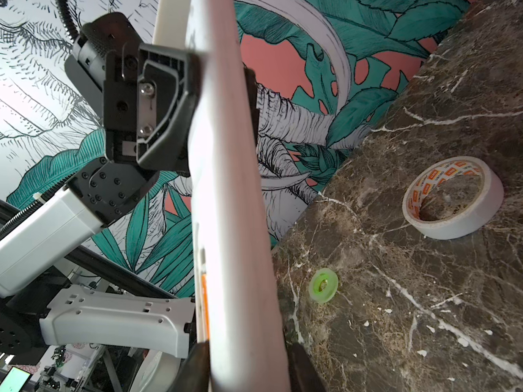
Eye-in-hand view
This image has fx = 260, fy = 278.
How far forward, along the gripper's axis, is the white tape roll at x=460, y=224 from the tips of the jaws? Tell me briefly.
The white tape roll: 0.162 m.
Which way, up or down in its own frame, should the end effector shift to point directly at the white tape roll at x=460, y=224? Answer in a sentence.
Go down.
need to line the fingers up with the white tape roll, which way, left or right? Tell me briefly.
Looks like right.
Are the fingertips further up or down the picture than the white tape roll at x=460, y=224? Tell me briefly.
The fingertips are further down in the picture.
